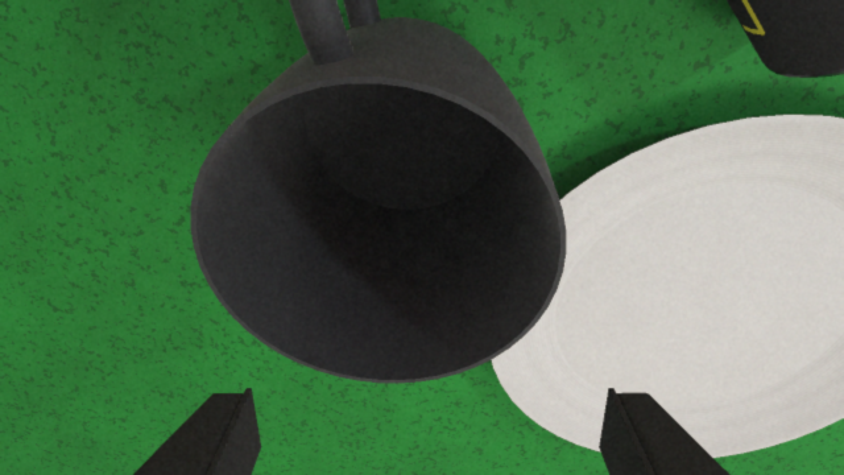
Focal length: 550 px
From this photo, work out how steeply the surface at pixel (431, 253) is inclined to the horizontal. 83°
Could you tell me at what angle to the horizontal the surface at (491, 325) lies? 89°
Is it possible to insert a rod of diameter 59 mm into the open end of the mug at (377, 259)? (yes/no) Yes
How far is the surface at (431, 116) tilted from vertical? 90°
